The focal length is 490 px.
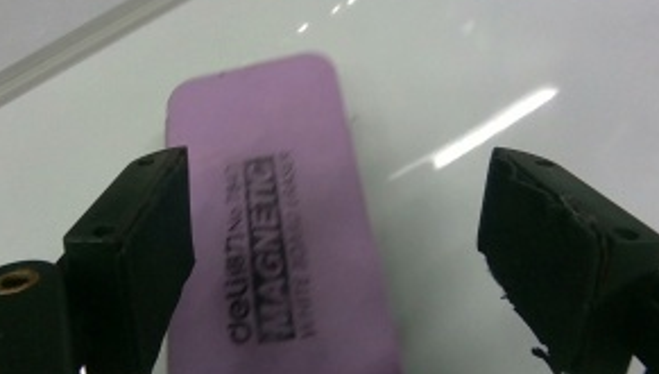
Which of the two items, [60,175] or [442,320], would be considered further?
[60,175]

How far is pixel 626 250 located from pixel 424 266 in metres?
0.073

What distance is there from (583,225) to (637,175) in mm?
86

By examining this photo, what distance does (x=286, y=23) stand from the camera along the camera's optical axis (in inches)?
7.20

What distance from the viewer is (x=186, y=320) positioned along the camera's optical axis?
0.091m

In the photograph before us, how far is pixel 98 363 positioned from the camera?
6.9 cm

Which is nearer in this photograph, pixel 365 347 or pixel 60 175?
pixel 365 347

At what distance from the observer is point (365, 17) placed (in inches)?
7.06

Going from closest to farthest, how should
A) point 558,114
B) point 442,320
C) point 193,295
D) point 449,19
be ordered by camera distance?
1. point 193,295
2. point 442,320
3. point 558,114
4. point 449,19

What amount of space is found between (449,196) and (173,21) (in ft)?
0.417

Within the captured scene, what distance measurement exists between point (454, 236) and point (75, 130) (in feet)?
0.450

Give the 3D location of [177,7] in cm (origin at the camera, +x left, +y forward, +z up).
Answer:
(6.2, 19.3, 7.3)

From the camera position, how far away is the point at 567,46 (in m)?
0.164

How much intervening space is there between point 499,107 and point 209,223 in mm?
102

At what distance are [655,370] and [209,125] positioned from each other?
0.094 meters

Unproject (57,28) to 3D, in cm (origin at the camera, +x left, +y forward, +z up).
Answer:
(12.4, 21.1, 7.2)

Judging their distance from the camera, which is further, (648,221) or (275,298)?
(648,221)

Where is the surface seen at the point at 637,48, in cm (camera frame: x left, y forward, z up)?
(-9.7, 16.0, 4.4)

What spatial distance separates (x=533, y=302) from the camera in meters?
0.084

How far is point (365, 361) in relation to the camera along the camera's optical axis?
9.8 centimetres

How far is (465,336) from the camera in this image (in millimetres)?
131

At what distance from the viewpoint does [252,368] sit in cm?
10.0

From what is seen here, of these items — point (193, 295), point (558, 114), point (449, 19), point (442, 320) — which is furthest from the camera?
point (449, 19)
